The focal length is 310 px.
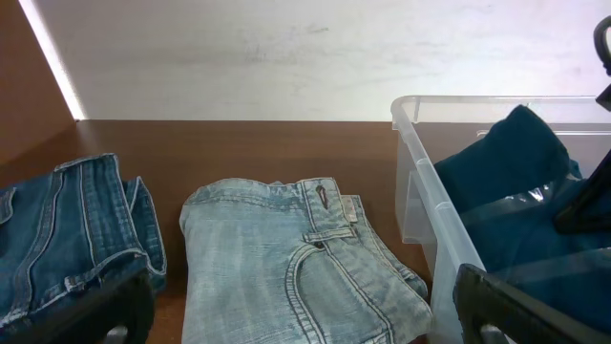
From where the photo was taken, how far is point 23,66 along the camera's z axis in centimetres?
54.5

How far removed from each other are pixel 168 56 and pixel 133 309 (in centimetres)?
60.5

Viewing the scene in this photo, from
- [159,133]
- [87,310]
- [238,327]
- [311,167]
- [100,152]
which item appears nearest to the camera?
[87,310]

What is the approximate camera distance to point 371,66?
569 millimetres

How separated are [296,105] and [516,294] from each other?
578 millimetres

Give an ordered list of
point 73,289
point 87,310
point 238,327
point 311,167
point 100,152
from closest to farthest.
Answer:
point 87,310
point 238,327
point 73,289
point 311,167
point 100,152

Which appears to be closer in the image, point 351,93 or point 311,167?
point 311,167

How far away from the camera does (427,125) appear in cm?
34.8

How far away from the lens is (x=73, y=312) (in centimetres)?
6.6

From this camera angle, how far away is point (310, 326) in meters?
0.209

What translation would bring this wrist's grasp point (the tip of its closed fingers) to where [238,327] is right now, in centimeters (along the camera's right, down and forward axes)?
(-4.5, 7.1, 11.5)

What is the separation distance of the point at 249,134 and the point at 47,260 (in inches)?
14.72

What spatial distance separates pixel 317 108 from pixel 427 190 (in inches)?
17.45

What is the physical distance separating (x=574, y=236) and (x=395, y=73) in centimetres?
41.9

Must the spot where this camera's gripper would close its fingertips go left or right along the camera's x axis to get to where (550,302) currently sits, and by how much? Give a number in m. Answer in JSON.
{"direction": "right", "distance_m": 0.161}

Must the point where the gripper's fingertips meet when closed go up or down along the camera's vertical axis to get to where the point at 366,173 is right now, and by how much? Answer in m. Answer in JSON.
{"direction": "up", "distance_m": 0.033}

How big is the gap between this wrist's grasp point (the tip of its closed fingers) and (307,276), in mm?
178

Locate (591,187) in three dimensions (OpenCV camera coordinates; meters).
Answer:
(0.197, 0.010, 0.212)

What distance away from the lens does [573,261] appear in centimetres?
21.2

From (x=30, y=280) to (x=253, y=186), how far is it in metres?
0.200

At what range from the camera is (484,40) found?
529mm

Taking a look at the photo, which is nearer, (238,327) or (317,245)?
(238,327)

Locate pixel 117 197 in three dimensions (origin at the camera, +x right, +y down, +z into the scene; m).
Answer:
(-0.195, 0.025, 0.318)

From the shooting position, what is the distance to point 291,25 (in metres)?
0.542

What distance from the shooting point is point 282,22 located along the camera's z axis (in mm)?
541

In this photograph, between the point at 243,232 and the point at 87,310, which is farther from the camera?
the point at 243,232

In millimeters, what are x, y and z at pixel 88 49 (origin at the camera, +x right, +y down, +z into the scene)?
(-420, -239, 591)
